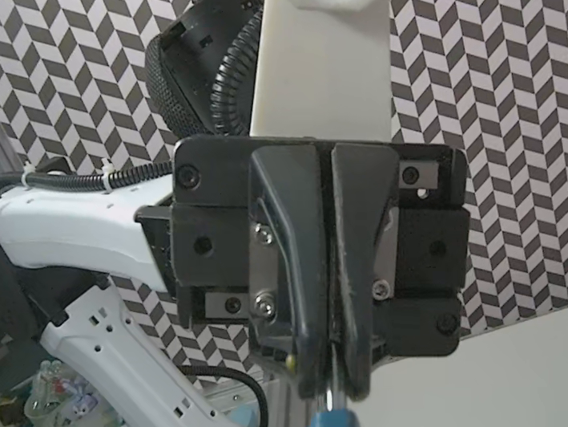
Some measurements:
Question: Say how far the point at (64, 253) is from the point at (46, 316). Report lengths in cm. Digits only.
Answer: 7.5

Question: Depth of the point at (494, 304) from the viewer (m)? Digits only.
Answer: 0.771

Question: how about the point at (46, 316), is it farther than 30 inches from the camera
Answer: no

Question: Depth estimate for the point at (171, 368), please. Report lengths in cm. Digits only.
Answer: 49.3

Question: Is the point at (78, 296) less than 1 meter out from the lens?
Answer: yes

